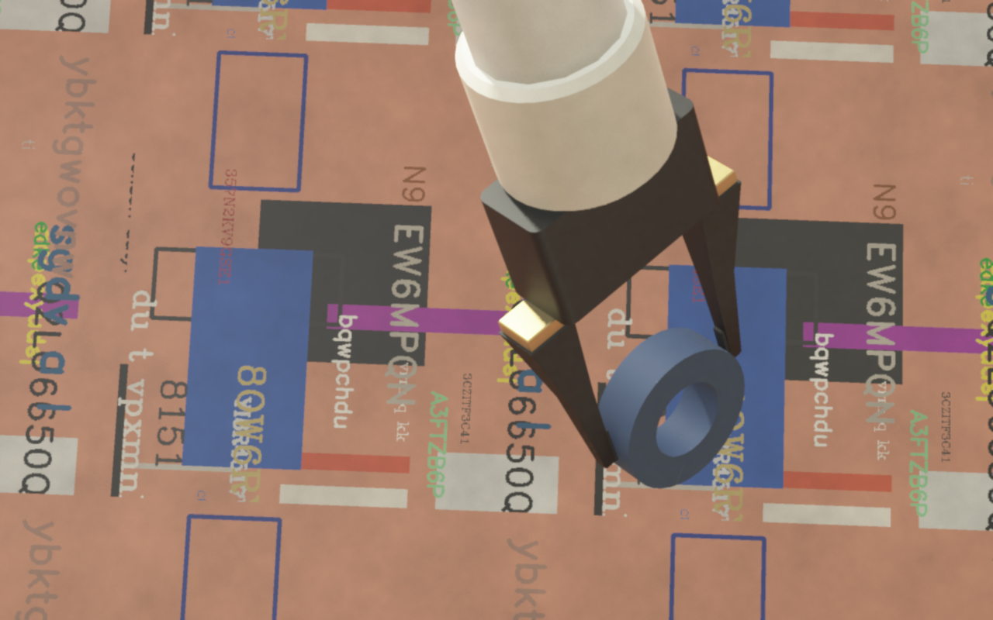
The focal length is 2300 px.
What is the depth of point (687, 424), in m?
0.892
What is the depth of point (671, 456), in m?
0.878
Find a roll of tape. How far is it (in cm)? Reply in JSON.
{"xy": [691, 419], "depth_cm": 89.2}
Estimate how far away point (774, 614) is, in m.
1.725
